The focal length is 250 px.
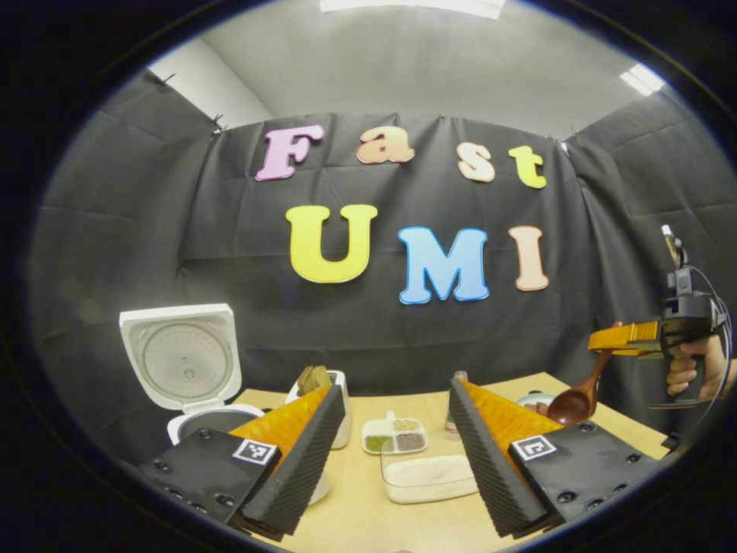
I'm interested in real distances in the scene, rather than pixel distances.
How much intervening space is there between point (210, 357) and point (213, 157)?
1.111m

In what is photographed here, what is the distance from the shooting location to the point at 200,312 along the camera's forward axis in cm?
39.4

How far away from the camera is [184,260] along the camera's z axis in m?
0.878

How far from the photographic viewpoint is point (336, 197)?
94.4 cm

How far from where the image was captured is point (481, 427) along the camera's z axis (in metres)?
0.081

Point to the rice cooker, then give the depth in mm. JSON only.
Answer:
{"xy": [194, 380], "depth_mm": 398}

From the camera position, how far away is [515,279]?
89.1 centimetres

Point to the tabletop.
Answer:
(367, 514)

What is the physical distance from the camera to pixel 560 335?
85.4 cm

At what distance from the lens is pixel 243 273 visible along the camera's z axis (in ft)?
2.964

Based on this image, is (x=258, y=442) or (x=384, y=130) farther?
(x=384, y=130)

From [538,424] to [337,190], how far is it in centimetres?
101.6

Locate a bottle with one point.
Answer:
[450,424]

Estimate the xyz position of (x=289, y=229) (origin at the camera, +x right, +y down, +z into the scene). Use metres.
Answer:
(-0.316, -0.213, 0.926)

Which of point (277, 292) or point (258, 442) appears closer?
point (258, 442)

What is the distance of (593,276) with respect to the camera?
81.8 cm

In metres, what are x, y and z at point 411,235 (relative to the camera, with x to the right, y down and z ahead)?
(0.163, -0.181, 0.922)

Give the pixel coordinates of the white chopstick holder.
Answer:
(341, 432)

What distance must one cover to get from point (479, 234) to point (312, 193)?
71.3cm

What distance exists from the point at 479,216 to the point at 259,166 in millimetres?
1012

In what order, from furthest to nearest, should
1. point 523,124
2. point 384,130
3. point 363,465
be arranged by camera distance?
point 523,124, point 384,130, point 363,465

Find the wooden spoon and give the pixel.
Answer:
(576,401)
